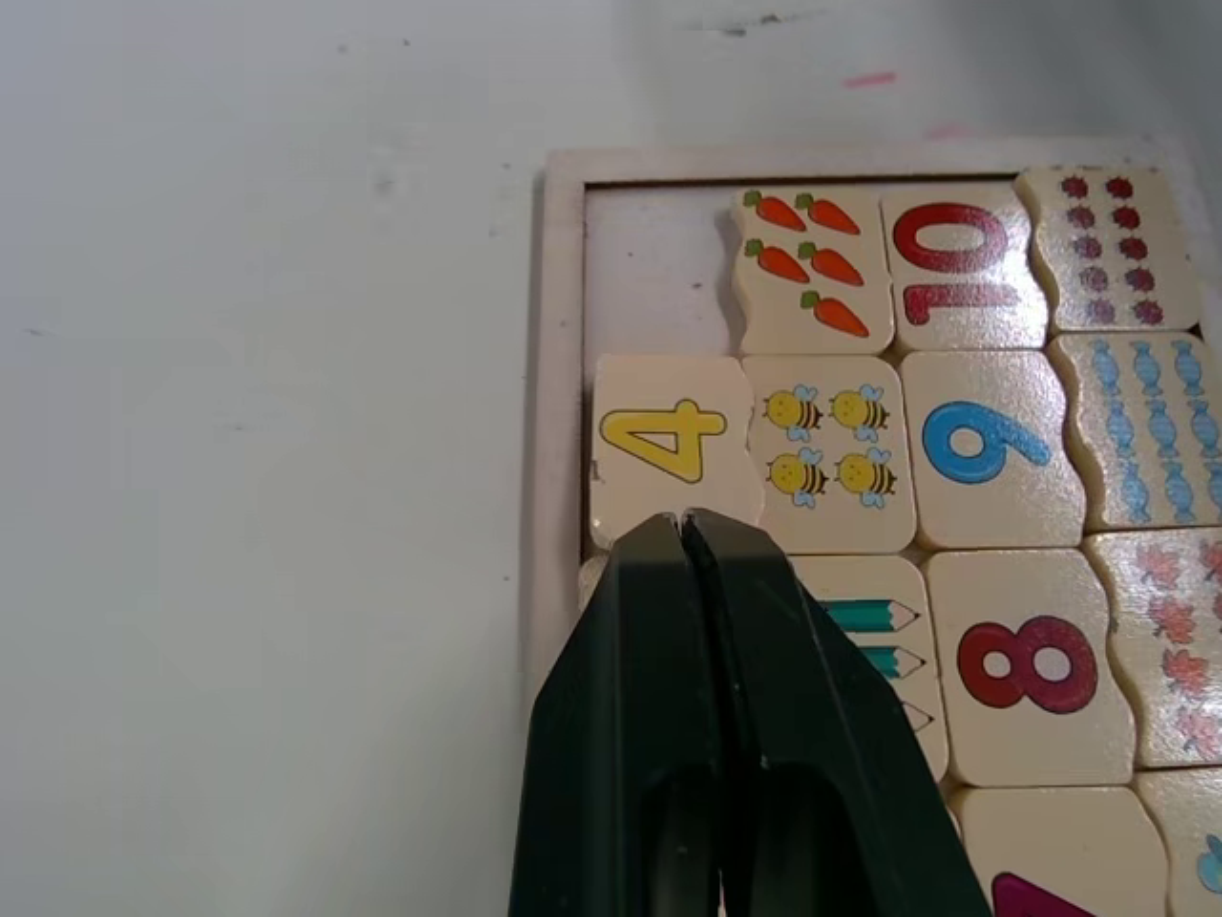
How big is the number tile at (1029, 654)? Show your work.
Physical size ~ 3.5 cm
Edge pixels: (1016, 551), (1047, 784)
Size in pixels = sqrt((1047 - 1016)**2 + (784 - 551)**2) = 235 px
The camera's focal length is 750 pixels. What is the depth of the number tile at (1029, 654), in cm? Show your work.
Distance = focal length * physical size / size in pixels = 750 * 3.5 / 235 = 11.2 cm
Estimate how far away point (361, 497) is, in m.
0.131
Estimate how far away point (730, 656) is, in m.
0.069
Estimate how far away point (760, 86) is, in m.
0.160
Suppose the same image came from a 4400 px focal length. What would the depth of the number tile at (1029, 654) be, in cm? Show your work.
Distance = focal length * physical size / size in pixels = 4400 * 3.5 / 235 = 65.5 cm
